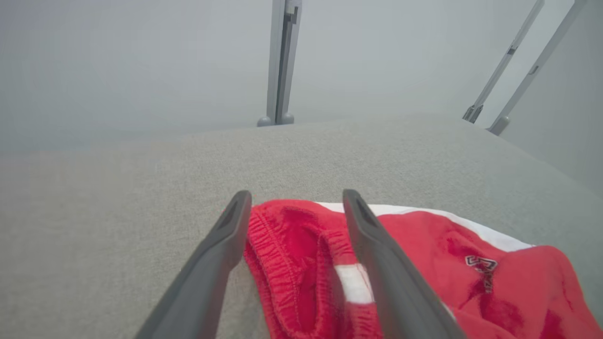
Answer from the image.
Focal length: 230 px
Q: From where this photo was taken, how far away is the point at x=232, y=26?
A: The point at x=232, y=26 has a depth from the camera of 47.9 cm.
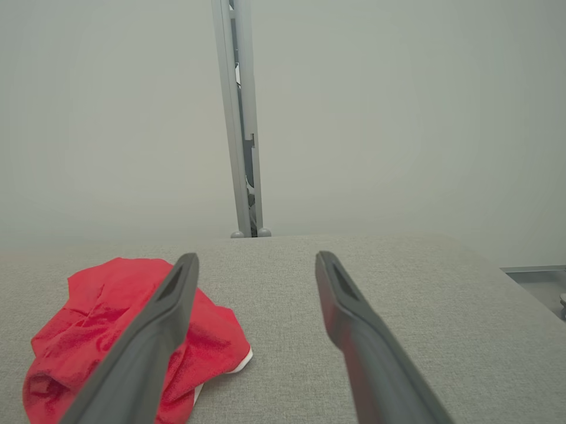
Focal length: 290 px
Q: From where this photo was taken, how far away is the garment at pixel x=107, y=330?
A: The garment at pixel x=107, y=330 has a depth from the camera of 21.0 cm.
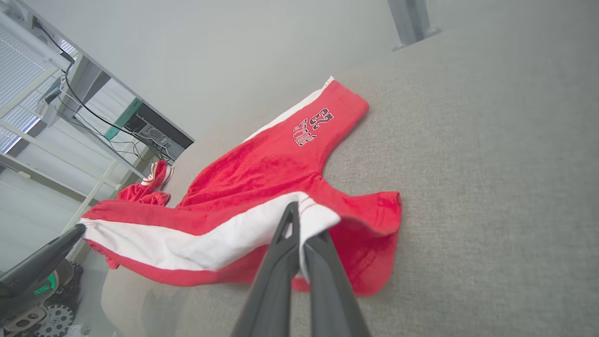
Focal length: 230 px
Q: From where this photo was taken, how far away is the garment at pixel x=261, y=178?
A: The garment at pixel x=261, y=178 has a depth from the camera of 30.1 cm.
